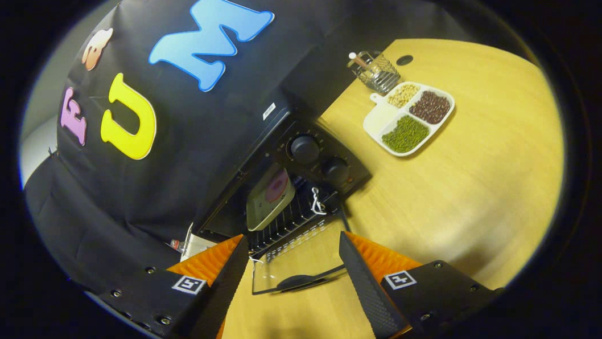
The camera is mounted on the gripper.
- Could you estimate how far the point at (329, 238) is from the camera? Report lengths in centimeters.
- ~26.7 centimeters
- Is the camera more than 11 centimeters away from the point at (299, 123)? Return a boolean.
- True
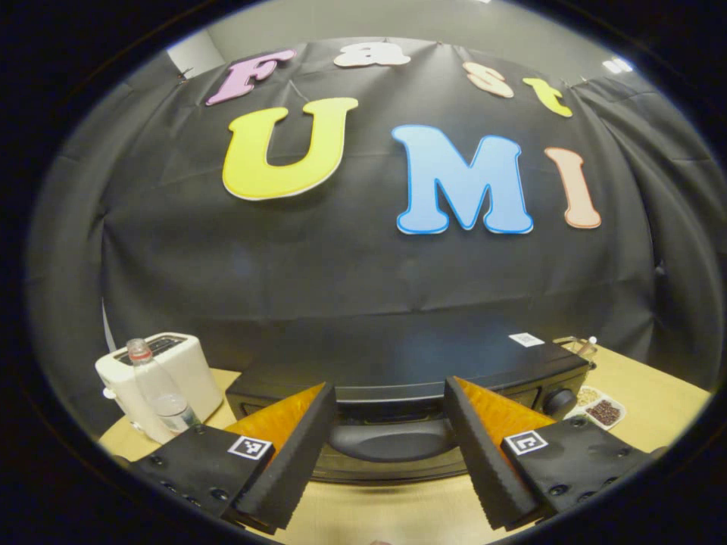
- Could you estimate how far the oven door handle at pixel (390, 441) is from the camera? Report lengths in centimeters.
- ~12.8 centimeters
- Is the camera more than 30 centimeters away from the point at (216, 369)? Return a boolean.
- True
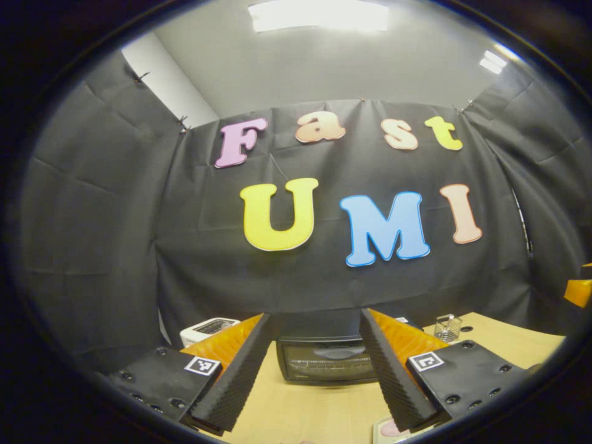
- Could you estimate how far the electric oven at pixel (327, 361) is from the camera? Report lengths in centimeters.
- ~35.3 centimeters
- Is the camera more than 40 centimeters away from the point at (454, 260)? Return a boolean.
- True
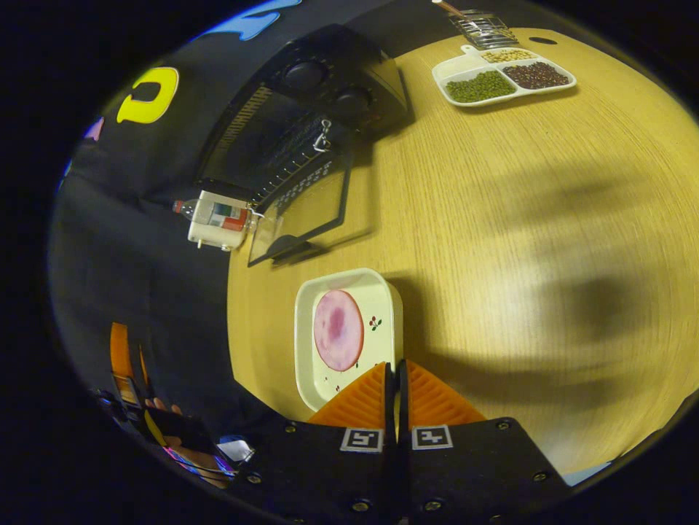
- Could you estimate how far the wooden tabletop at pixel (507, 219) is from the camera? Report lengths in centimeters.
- ~14.1 centimeters
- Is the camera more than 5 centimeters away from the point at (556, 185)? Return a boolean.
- True
